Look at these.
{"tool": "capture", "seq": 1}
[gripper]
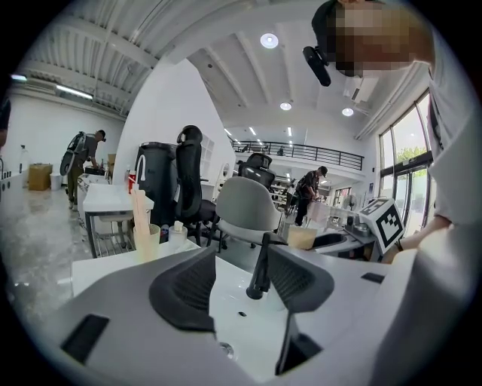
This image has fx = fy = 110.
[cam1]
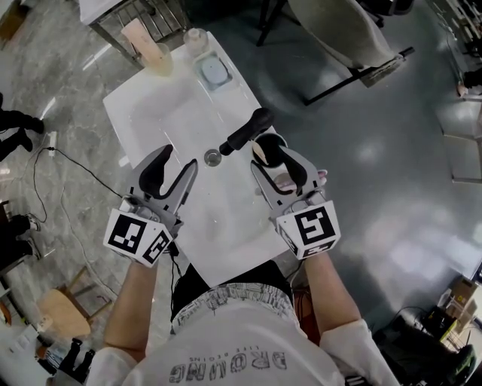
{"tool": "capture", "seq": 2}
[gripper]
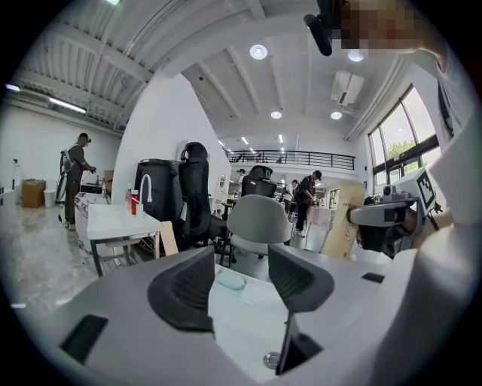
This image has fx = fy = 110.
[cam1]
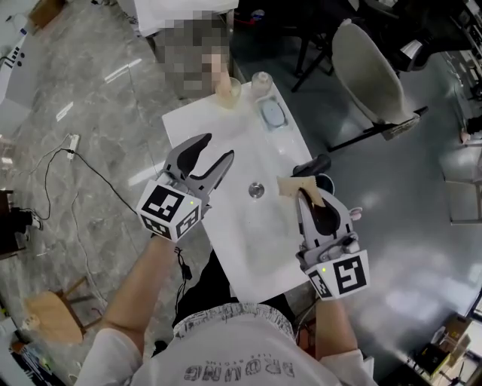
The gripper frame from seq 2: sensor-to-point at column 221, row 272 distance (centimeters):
35
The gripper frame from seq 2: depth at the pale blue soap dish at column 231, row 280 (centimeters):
32
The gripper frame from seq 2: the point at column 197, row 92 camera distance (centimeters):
472
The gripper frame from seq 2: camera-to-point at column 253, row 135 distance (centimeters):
659
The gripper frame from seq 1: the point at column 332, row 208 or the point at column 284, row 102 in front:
point at column 332, row 208
